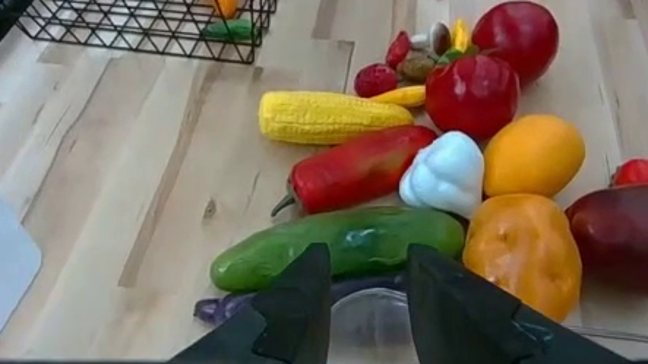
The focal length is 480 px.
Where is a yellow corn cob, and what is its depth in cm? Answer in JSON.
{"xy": [307, 117], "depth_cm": 35.8}
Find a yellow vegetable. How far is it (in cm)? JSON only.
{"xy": [534, 152], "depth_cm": 30.8}
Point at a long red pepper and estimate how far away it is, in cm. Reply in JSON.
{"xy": [353, 173], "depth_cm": 33.2}
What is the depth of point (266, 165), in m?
0.374
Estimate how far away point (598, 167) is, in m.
0.358
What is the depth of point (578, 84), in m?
0.407
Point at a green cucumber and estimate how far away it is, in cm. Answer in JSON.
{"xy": [369, 234], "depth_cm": 29.6}
